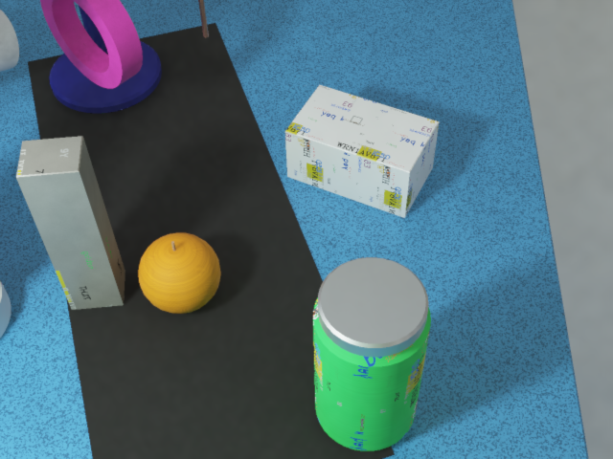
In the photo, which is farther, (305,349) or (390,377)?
(305,349)

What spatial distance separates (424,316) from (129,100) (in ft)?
1.609

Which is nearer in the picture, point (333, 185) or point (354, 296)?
point (354, 296)

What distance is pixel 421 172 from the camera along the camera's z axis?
2.646 feet

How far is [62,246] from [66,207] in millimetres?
47

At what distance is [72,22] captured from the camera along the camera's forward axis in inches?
30.45

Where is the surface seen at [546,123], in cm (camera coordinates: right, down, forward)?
(56.9, -25.1, 197.1)

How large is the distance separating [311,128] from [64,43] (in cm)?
24.4

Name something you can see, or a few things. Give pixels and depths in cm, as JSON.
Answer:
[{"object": "box", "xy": [72, 220], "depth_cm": 65.2}]

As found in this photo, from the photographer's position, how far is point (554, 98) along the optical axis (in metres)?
2.029

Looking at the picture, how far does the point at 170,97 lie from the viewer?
0.925 metres

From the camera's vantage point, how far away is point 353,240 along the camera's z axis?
2.592 ft

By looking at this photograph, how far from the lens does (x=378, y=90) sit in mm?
927

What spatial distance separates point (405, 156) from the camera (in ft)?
2.525

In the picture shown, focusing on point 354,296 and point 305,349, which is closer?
point 354,296

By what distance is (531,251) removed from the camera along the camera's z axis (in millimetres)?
778

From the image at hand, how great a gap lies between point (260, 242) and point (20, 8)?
1.626 feet

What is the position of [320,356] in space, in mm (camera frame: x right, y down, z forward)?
(10, 88, 579)
